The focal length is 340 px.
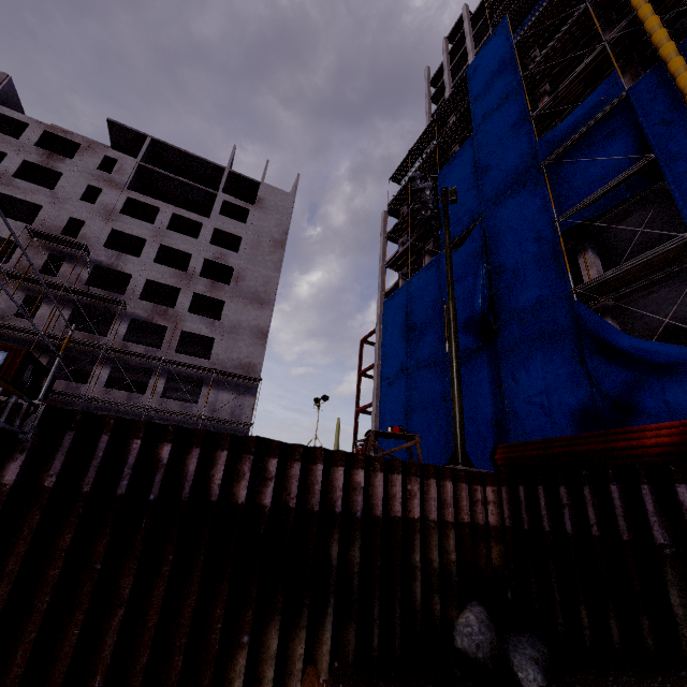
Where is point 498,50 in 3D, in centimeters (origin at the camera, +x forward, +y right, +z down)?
(2456, 1109, -2092)

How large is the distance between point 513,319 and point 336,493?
1392 centimetres

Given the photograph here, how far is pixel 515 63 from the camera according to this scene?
2236cm

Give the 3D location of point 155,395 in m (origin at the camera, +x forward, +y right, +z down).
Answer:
(27.73, -15.21, 4.20)

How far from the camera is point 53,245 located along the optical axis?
2822cm

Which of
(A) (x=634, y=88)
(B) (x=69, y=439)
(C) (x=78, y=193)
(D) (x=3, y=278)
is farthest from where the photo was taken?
(C) (x=78, y=193)

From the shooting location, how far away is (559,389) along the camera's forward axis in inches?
557

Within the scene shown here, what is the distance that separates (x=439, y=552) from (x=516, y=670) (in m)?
2.28

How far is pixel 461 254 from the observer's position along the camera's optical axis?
22062 mm

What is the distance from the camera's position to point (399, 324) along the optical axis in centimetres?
2761

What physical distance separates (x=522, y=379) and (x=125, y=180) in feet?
125

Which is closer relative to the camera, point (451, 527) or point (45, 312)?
point (451, 527)

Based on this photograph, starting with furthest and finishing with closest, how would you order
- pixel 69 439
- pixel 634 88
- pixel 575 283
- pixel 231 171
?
pixel 231 171, pixel 575 283, pixel 634 88, pixel 69 439

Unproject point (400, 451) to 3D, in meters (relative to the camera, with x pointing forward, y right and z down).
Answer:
(23.14, 3.87, 7.27)

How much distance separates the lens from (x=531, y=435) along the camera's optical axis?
14758mm

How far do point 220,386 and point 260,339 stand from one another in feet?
19.4

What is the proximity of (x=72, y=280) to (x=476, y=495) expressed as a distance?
33307mm

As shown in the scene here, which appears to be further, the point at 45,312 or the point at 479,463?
the point at 45,312

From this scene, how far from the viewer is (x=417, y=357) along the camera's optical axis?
24.2 metres

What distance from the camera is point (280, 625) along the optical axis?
6.04m

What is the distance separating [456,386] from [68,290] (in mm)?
30447

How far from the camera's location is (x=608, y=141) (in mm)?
15445

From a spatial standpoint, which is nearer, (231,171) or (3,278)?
(3,278)
